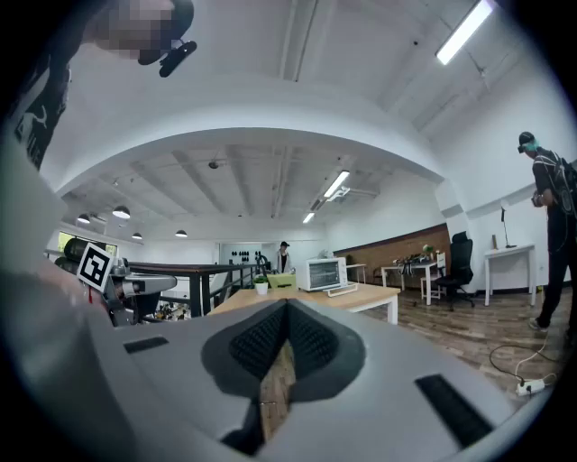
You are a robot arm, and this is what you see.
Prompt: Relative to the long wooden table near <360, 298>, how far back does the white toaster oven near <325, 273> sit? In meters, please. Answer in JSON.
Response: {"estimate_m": 0.42}

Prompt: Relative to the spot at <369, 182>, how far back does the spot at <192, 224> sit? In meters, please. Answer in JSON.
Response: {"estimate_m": 2.07}

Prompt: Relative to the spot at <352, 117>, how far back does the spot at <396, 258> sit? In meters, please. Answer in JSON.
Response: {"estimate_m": 1.85}

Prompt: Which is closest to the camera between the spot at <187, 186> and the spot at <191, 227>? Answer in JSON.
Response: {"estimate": "spot at <187, 186>"}

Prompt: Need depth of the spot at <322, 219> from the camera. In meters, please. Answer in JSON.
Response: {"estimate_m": 6.94}

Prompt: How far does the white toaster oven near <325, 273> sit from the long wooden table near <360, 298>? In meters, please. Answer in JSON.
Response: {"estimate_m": 0.44}

